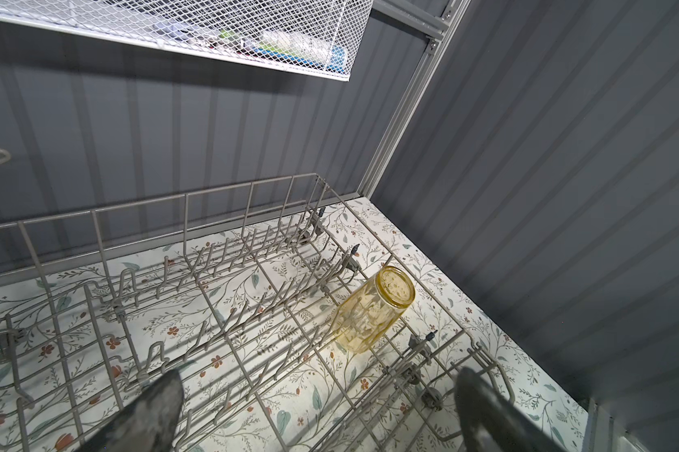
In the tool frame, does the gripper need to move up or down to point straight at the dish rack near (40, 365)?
down
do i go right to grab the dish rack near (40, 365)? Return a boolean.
False
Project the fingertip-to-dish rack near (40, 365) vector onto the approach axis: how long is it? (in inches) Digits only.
6.5
